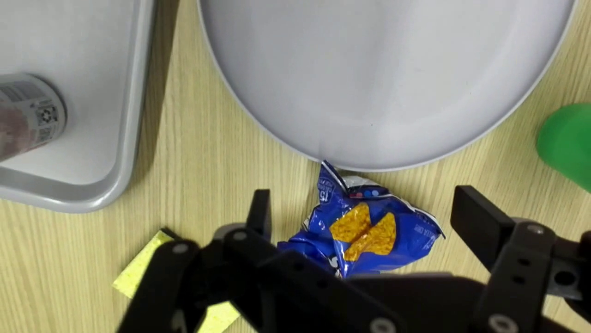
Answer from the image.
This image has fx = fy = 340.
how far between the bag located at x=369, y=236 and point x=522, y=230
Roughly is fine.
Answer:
around 14 centimetres
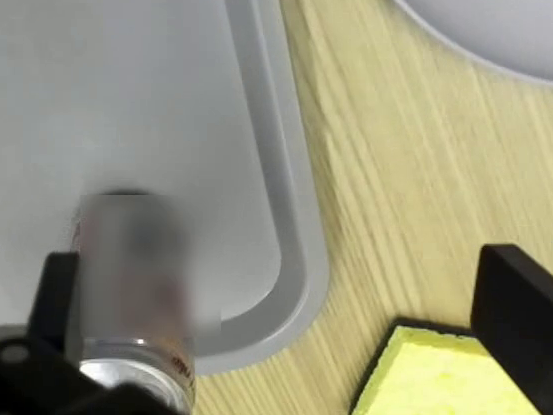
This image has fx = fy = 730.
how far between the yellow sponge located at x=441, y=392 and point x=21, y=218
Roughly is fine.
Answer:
around 22 centimetres
